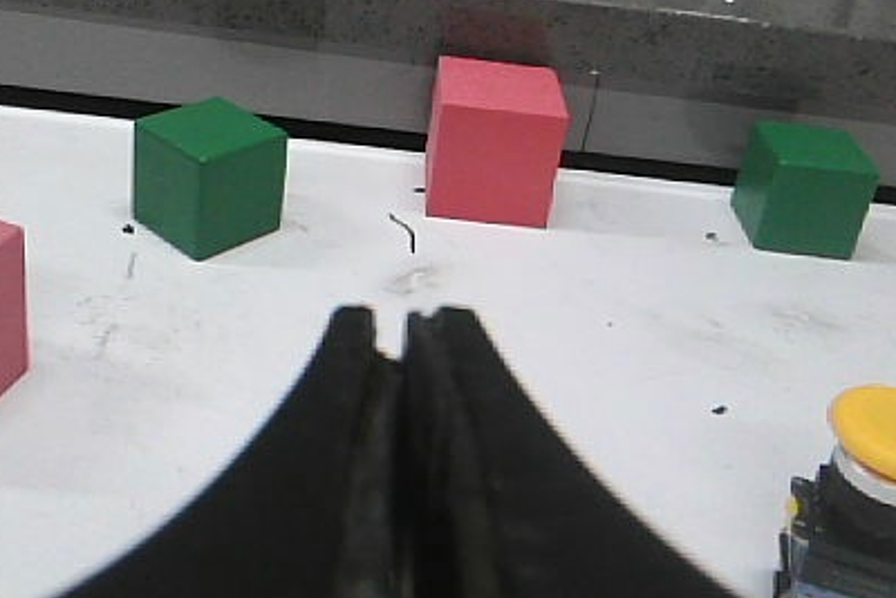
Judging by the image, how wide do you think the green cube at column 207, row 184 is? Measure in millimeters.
64 mm
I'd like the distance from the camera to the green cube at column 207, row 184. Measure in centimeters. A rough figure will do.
45 cm
